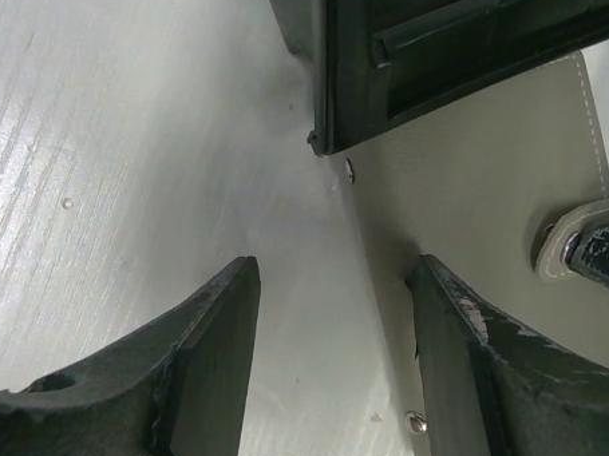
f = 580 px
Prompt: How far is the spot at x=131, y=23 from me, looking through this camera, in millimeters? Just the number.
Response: 139

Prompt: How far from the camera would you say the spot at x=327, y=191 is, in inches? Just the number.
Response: 6.2

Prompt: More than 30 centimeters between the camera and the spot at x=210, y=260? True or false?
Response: False.

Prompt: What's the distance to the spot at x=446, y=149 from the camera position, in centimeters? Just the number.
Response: 15.2

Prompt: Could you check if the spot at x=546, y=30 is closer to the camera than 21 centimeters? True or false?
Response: True.

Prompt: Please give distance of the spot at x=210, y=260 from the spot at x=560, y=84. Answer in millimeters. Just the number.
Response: 109

